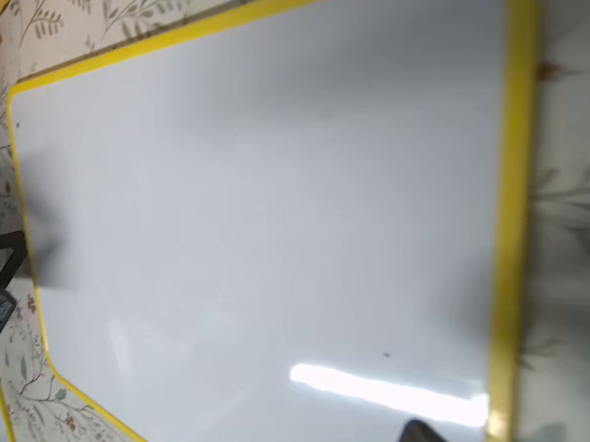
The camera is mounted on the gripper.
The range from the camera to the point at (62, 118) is 22.5 cm.
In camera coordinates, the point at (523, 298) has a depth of 12.2 cm.
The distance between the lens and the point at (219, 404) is 19.5 cm.
